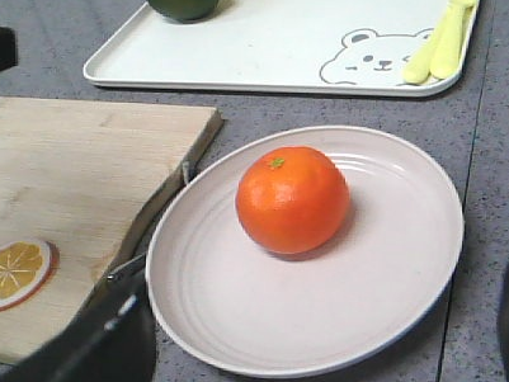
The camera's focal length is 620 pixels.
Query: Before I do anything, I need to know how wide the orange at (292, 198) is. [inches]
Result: Approximately 2.7 inches
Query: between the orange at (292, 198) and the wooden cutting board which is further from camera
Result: The wooden cutting board
